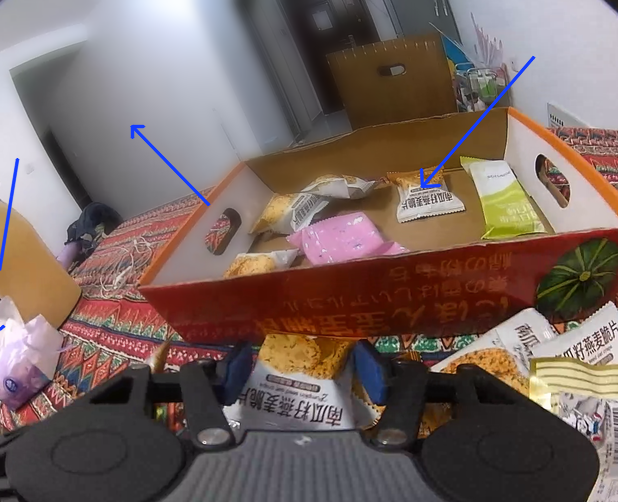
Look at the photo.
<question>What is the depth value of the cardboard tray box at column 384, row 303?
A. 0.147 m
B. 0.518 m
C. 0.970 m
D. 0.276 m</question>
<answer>A. 0.147 m</answer>
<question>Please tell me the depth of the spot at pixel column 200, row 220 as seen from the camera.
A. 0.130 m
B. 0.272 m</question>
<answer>B. 0.272 m</answer>
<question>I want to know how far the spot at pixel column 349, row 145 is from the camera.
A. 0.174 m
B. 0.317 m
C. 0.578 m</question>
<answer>B. 0.317 m</answer>
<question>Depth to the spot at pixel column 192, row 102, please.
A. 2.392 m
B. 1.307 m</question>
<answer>A. 2.392 m</answer>
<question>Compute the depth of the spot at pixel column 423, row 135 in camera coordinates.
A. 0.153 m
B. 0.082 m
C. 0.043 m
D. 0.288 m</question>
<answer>D. 0.288 m</answer>
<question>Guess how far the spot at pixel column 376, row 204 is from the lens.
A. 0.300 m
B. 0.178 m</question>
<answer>A. 0.300 m</answer>
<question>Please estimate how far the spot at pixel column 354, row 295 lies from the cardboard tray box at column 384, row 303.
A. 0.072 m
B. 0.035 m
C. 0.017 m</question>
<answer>C. 0.017 m</answer>
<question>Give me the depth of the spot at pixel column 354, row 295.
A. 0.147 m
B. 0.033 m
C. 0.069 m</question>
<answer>A. 0.147 m</answer>
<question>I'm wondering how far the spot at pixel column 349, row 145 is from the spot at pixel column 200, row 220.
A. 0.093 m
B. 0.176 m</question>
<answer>B. 0.176 m</answer>
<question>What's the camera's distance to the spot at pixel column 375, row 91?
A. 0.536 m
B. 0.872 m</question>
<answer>B. 0.872 m</answer>
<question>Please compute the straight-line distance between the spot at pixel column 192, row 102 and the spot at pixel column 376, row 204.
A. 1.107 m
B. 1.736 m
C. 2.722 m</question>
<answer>C. 2.722 m</answer>
